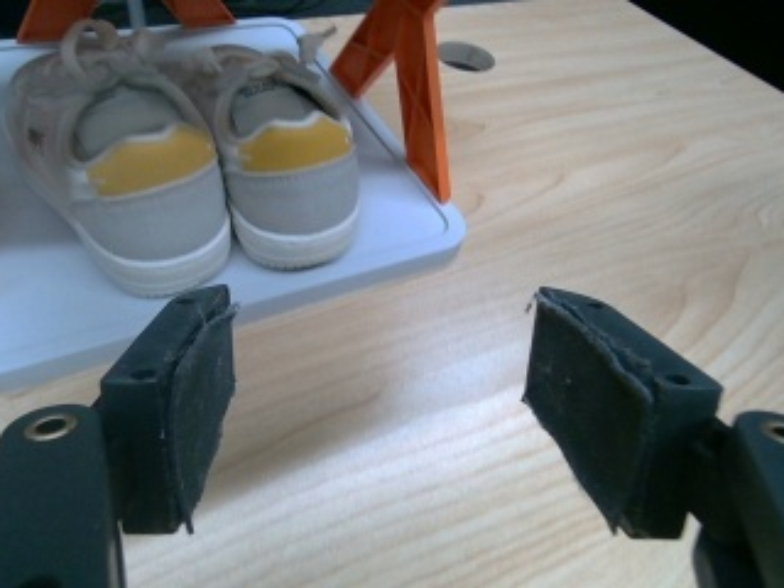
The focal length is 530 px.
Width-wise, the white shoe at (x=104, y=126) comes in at 69 mm.
